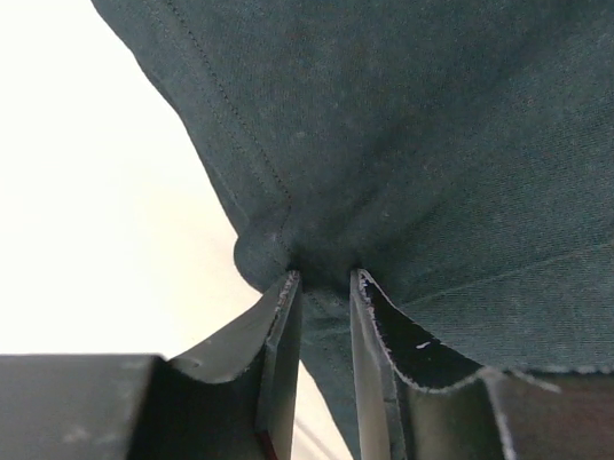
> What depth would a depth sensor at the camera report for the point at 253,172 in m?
0.156 m
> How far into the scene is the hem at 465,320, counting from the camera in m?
0.144 m
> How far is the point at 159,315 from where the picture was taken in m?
0.222 m
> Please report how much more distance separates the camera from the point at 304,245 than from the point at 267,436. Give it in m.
0.085 m
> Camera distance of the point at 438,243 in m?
0.138 m
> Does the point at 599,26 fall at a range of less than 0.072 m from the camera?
nope
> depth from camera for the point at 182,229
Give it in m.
0.187 m
